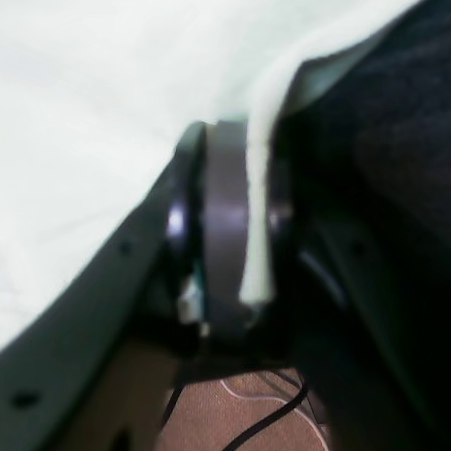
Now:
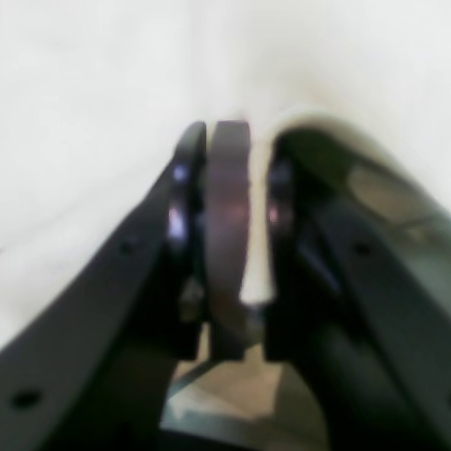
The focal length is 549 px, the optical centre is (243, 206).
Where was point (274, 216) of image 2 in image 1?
moved
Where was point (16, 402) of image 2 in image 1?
on the gripper
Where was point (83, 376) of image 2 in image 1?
on the gripper
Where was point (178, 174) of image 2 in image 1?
on the gripper
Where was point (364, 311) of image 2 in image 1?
on the gripper
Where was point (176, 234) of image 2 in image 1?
on the gripper
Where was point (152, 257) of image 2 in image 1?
on the gripper
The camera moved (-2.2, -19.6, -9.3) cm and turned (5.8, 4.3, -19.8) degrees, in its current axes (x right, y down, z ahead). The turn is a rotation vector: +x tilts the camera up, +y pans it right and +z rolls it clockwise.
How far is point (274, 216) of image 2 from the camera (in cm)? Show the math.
In image 1: it moved, so can't triangulate
Depth ≈ 9.5 cm
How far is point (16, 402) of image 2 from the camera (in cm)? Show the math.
In image 1: it moves with the camera, so can't triangulate
Depth ≈ 5.8 cm
